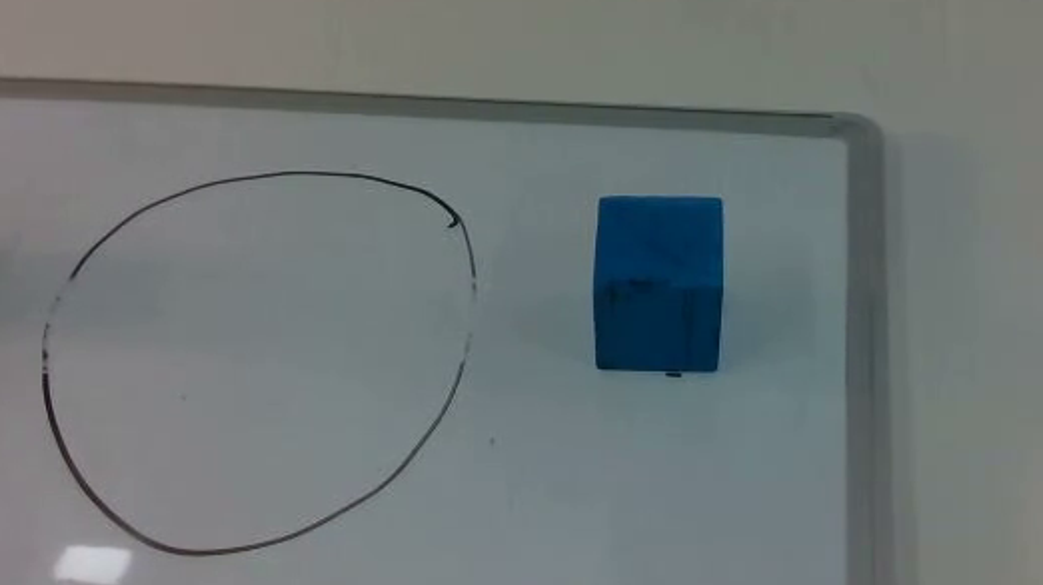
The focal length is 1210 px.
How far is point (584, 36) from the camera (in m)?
0.654
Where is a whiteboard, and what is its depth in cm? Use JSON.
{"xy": [258, 342], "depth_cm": 51.2}
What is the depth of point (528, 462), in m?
0.466
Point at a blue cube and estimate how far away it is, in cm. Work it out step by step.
Location: (658, 260)
Edge pixels: (658, 198), (658, 370)
Size in the image = 370 − 198 = 172 px
Physical size ≈ 6.8 cm
Depth = focal length × physical size ÷ size in the image = 1210 × 6.8 ÷ 172 = 47.8 cm
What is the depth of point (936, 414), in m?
0.478
